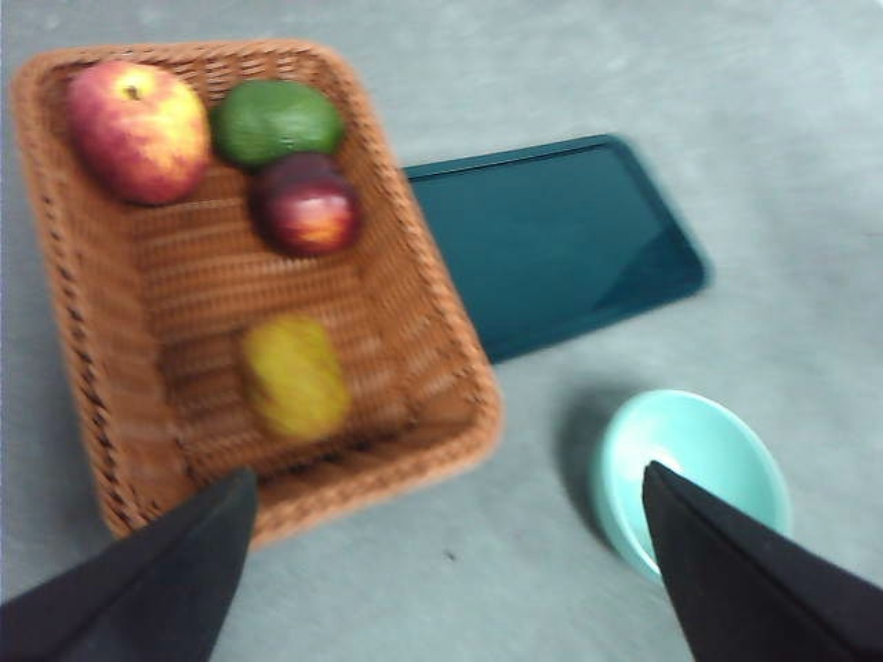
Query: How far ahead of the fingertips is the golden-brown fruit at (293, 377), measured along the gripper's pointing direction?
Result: 7.3 in ahead.
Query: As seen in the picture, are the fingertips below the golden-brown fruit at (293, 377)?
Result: Yes.
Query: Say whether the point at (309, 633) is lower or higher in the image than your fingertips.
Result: In the image, the point at (309, 633) appears lower than the fingertips.
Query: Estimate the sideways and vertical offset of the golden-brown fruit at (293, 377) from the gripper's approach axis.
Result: The gripper should go 3.2 in left and 2.5 in down.
